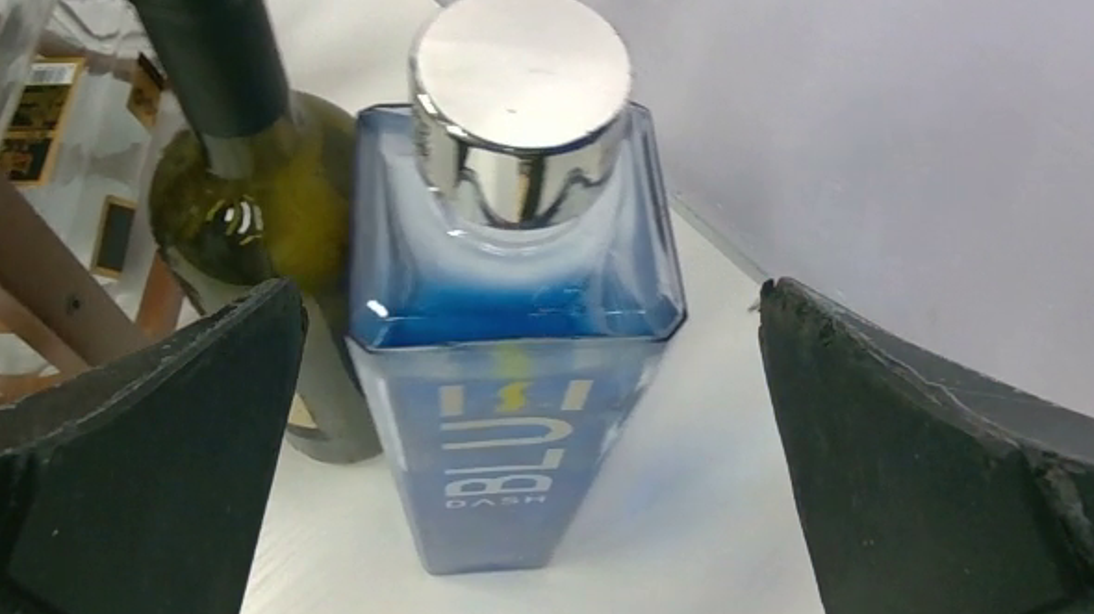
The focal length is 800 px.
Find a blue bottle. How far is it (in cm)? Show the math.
Pixel: (516, 284)
Edge pixels: (350, 308), (673, 249)
Apparent size = sqrt((673 - 350)^2 + (308 - 249)^2) = 328 px
True size: about 5.8 cm
Distance from the camera = focal length * true size / apparent size = 800 * 5.8 / 328 = 14.1 cm
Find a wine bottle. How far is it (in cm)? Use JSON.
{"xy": [249, 186], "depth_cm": 21.9}
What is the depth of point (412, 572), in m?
0.364
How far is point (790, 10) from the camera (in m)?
0.357
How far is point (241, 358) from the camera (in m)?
0.117
